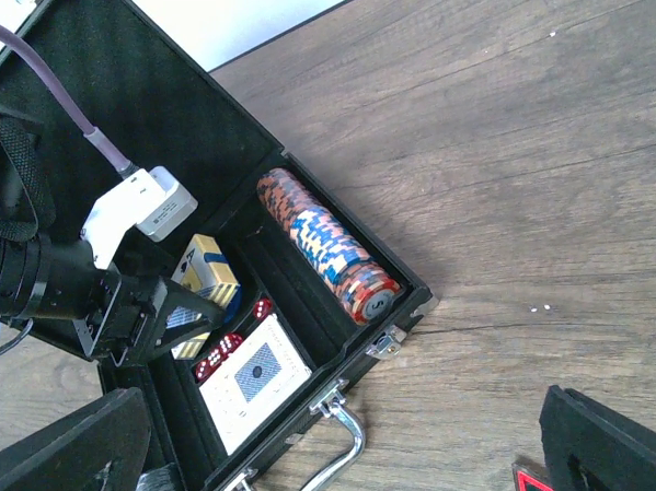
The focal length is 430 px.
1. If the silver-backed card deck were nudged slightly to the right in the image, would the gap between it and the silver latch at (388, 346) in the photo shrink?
Yes.
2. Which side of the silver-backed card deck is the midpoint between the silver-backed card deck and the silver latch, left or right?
Right.
